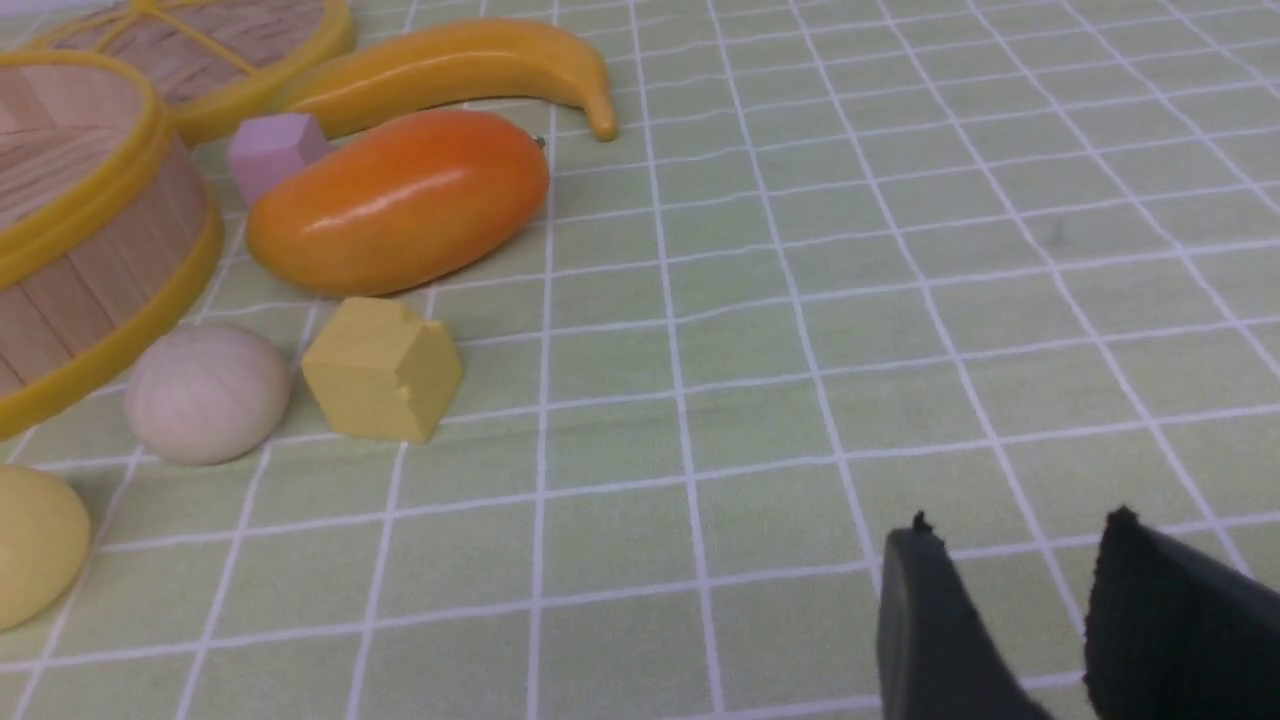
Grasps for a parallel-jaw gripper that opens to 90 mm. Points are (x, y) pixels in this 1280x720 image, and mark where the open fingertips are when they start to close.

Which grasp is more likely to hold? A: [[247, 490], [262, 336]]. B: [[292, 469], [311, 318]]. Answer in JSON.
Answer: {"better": "A", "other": "slips"}

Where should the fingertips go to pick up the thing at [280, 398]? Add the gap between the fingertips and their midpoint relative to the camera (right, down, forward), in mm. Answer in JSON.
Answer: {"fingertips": [[124, 474], [310, 358]], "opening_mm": 69, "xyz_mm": [-149, 13, 311]}

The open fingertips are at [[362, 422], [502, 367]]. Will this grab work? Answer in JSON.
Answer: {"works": false, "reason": "finger_hits_object"}

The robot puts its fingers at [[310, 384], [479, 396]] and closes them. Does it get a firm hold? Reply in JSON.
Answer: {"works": true}

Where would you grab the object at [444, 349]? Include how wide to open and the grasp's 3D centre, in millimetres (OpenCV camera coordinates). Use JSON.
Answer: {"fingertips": [[367, 480], [443, 316]], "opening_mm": 78, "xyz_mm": [-85, 5, 309]}

